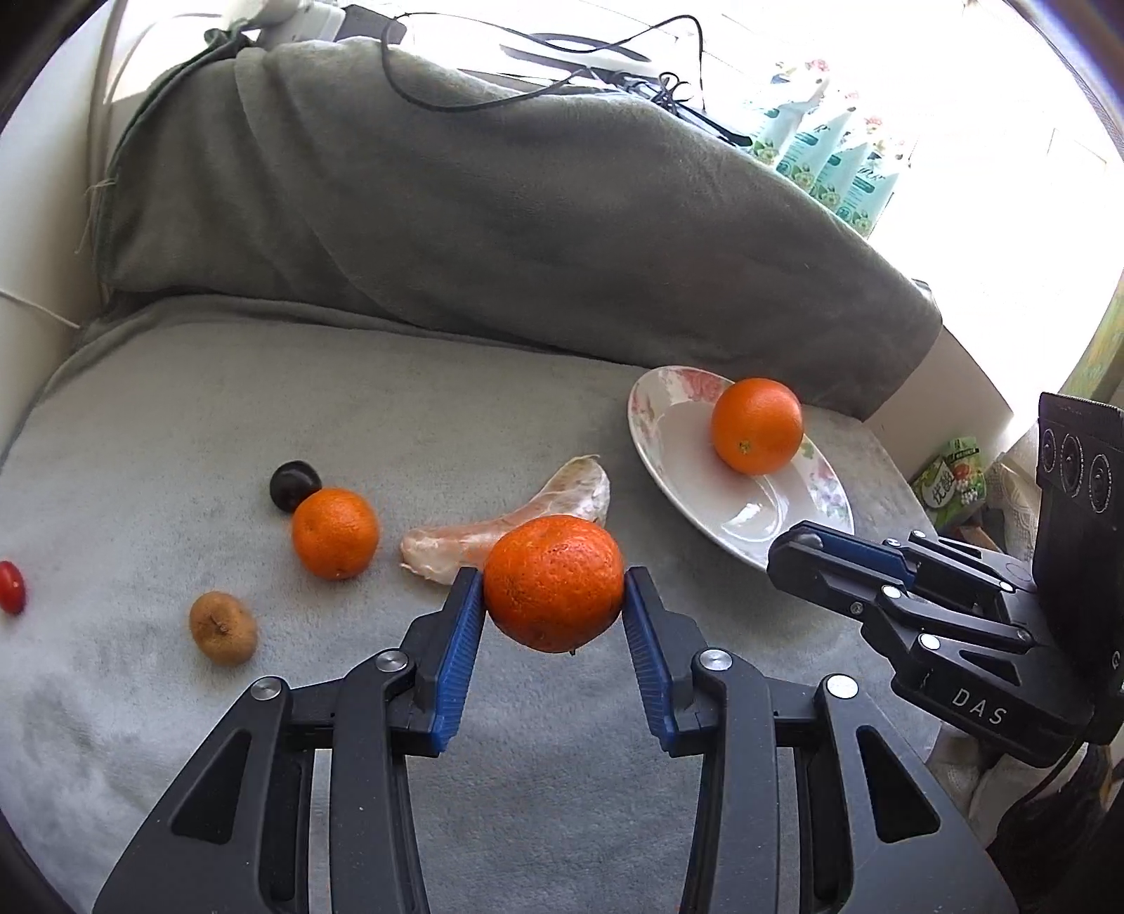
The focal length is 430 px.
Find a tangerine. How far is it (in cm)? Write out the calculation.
Position in the image: (556, 572)
Edge pixels: (483, 581), (623, 585)
Apparent size = √((623 - 483)² + (585 - 581)²) = 140 px
True size ≈ 3.7 cm
Distance from the camera = focal length · true size / apparent size = 430 · 3.7 / 140 = 11.4 cm
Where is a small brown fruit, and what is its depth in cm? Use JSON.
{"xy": [224, 630], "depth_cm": 10.9}
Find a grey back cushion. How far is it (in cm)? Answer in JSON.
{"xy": [595, 226], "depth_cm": 23.7}
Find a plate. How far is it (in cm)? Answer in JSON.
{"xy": [743, 512], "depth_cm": 25.5}
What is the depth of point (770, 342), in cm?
35.1
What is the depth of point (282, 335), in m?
0.240
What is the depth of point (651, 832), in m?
0.118
